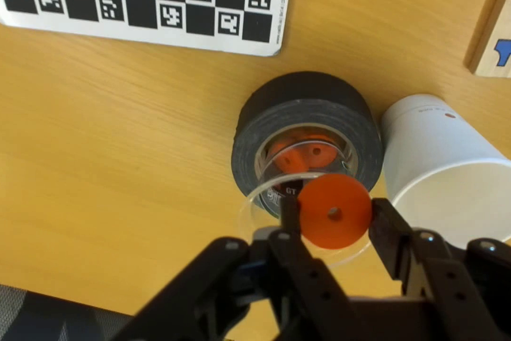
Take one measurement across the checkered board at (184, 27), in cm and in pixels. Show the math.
True size ≈ 18.1 cm
Opposite edges: (24, 27), (283, 27)
Size in pixels = 283 - 24 = 259 px
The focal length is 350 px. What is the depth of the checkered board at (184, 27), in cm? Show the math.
Distance = focal length * true size / size in pixels = 350 * 18.1 / 259 = 24.5 cm
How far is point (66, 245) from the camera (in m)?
0.429
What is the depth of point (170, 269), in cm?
45.5
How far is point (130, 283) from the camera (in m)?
0.479
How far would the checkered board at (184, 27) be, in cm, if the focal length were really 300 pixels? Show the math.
Distance = focal length * true size / size in pixels = 300 * 18.1 / 259 = 21.0 cm
